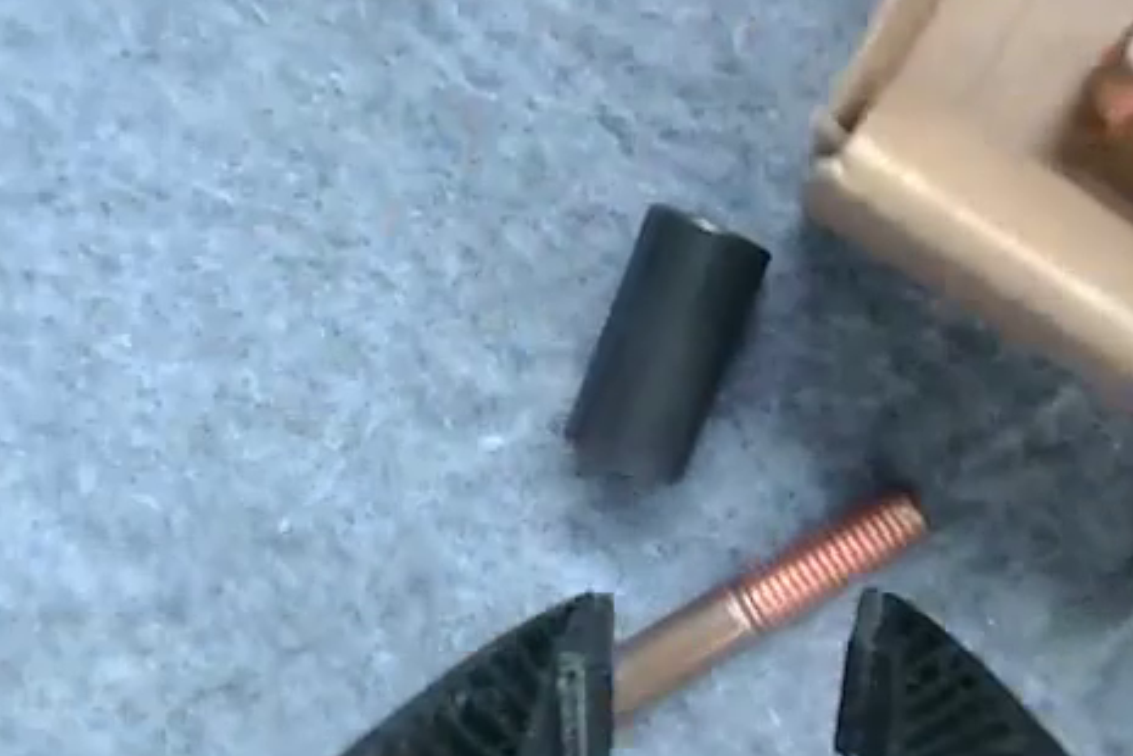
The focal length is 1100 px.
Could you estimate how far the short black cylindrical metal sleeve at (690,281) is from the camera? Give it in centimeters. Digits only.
14.2
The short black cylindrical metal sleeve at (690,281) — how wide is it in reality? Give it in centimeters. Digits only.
1.7
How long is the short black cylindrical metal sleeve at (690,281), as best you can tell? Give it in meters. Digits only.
0.035
